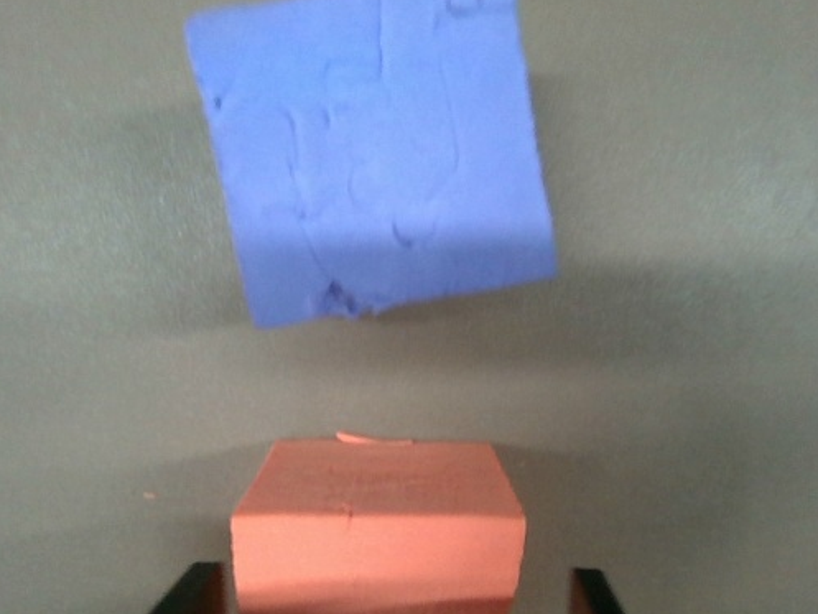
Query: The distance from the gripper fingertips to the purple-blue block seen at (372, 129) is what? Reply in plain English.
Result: Measured from the fingertips, the purple-blue block seen at (372, 129) is 11.6cm away.
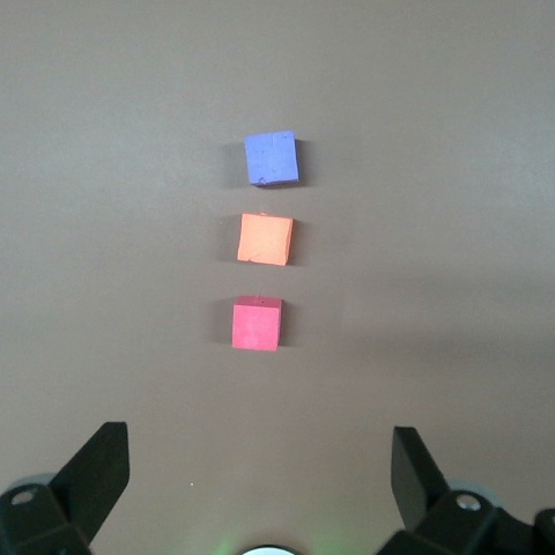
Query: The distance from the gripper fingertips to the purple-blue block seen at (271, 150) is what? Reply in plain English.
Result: Measured from the fingertips, the purple-blue block seen at (271, 150) is 44.9cm away.
